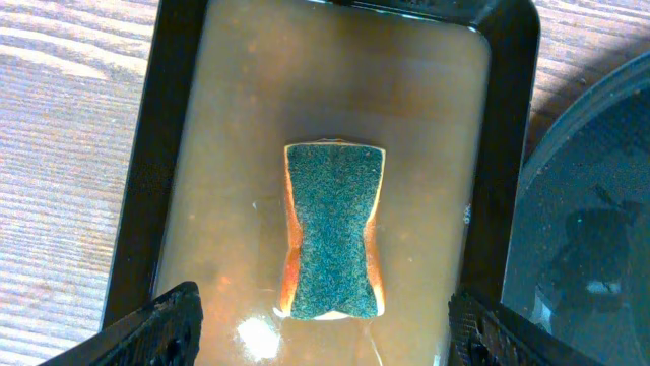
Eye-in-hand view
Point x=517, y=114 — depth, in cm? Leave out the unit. 17
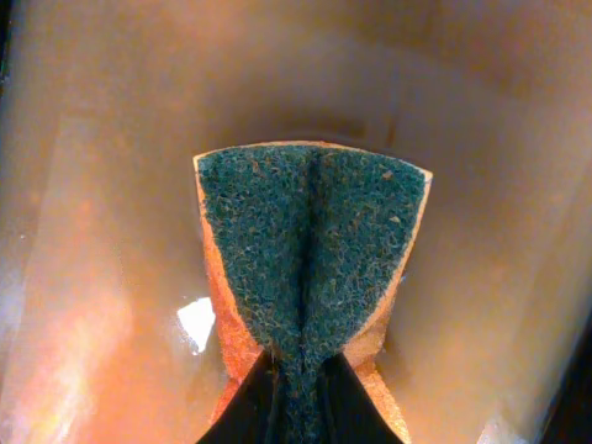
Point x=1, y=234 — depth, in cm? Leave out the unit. 11
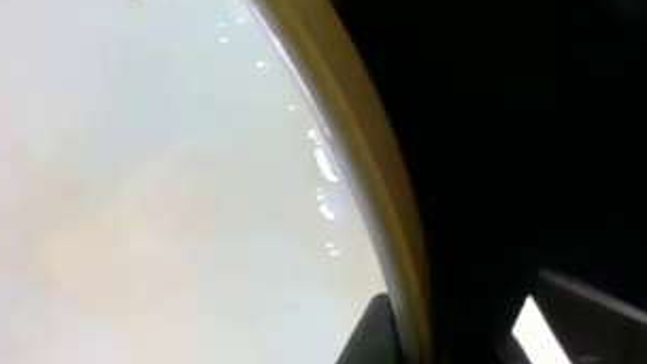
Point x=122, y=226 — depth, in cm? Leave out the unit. 13
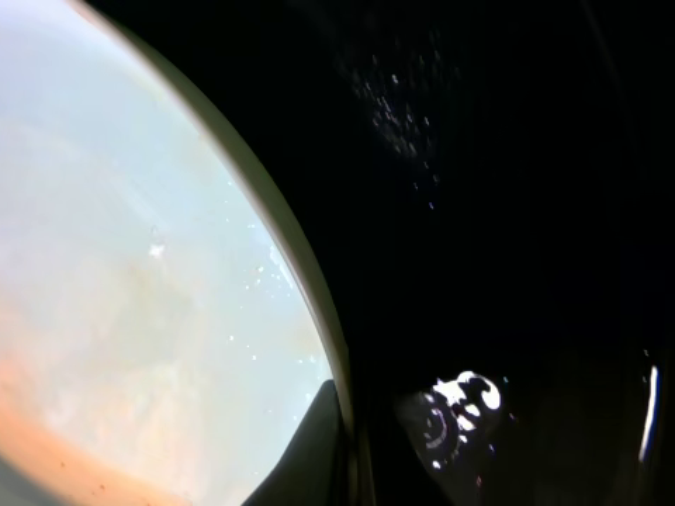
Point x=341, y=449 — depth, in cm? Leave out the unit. 7
